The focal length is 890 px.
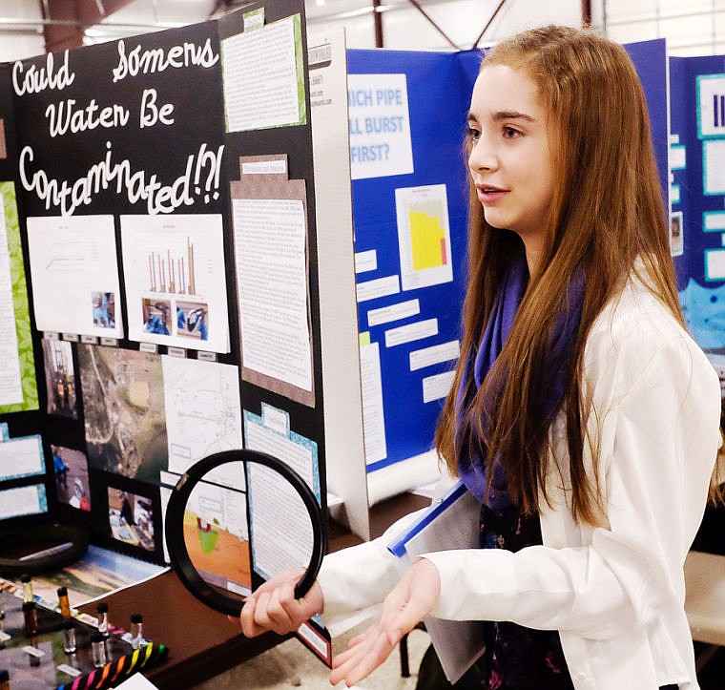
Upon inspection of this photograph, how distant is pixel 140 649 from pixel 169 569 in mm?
371

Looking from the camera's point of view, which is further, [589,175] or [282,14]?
[282,14]

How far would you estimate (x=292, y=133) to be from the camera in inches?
59.9

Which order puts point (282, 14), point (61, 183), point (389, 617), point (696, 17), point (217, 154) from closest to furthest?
1. point (389, 617)
2. point (282, 14)
3. point (217, 154)
4. point (61, 183)
5. point (696, 17)

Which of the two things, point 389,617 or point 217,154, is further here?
point 217,154

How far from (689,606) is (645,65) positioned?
1358 mm

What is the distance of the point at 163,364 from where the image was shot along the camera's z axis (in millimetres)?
2047

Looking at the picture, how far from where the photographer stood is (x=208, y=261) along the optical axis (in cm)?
188

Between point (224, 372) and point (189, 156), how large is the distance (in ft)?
1.52

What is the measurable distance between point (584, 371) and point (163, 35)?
49.5 inches

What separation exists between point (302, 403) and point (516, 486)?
1.88 ft

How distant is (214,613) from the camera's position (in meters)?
2.08

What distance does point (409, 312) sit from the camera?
7.59 feet

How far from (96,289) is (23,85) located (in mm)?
558

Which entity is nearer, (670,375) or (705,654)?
(670,375)

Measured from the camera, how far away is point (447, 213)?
95.3 inches

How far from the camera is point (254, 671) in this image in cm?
256

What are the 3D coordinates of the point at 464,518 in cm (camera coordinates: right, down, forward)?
(15, 25, 130)

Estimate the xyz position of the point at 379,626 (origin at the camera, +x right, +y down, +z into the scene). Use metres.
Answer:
(0.02, 0.30, 0.95)

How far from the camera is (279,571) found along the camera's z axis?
71.0 inches

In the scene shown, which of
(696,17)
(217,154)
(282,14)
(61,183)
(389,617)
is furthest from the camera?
(696,17)

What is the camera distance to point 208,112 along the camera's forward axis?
5.96 feet

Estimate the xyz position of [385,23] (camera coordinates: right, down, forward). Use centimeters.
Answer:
(22, -303, 841)
